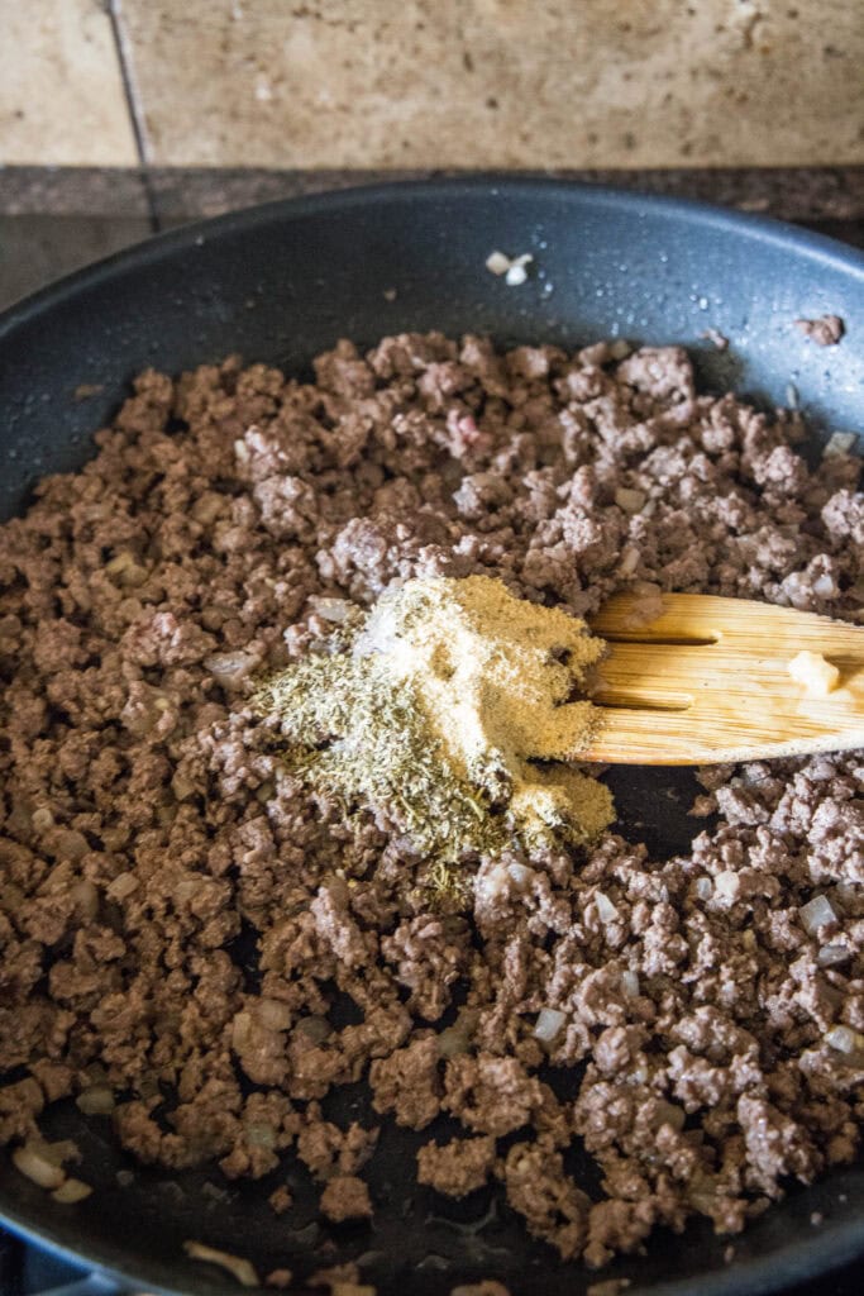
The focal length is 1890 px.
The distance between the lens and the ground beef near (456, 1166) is 48.2 cm.
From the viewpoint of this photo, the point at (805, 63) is 65.8 cm away.
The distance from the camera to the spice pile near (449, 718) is 52.9 cm.
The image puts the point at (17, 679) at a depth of 56.1 cm.
